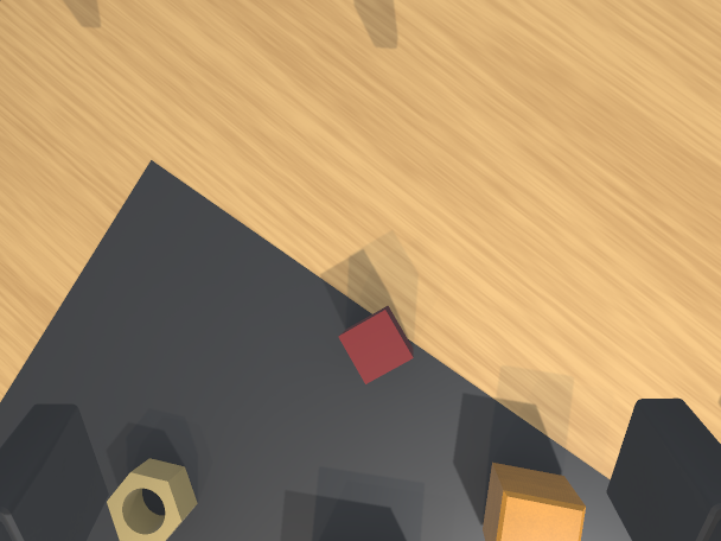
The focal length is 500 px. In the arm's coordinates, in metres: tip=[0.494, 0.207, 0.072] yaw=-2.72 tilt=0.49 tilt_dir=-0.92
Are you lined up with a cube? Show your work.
Cube: at (377, 344)
Where the gripper would land: (384, 354)
Gap right in the picture ≈ -0.002 m
Gap up in the picture ≈ 0.004 m
Picture right, in the arm's axes = (cos(yaw), sin(yaw)) = (cos(-2.72), sin(-2.72)) = (-0.912, -0.409)
Picture up, in the arm's axes = (-sin(yaw), cos(yaw)) = (0.409, -0.912)
Move = gap right × picture right + gap up × picture up = -0.002 × (-0.912, -0.409) + 0.004 × (0.409, -0.912) = (0.003, -0.003) m
Goal = tip + move = (0.494, 0.207) + (0.003, -0.003) = (0.497, 0.204) m
Distance to move = √(0.003² + (-0.003)²) = 0.004 m
Lined up (within 0.02 m)? 0.004 < 0.02, so yes
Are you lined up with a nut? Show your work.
Nut: at (135, 510)
Where the gripper would land: (384, 354)
Gap right in the picture ≈ -0.120 m
Gap up in the picture ≈ -0.078 m
Picture right, in the arm's axes = (cos(yaw), sin(yaw)) = (cos(-2.72), sin(-2.72)) = (-0.912, -0.409)
Picture up, in the arm's axes = (-sin(yaw), cos(yaw)) = (0.409, -0.912)
Move = gap right × picture right + gap up × picture up = -0.120 × (-0.912, -0.409) + (-0.078) × (0.409, -0.912) = (0.078, 0.120) m
Goal = tip + move = (0.494, 0.207) + (0.078, 0.120) = (0.572, 0.327) m
Distance to move = √(0.078² + 0.120²) = 0.143 m
Lined up (within 0.02 m)? 0.143 ≥ 0.02, so no
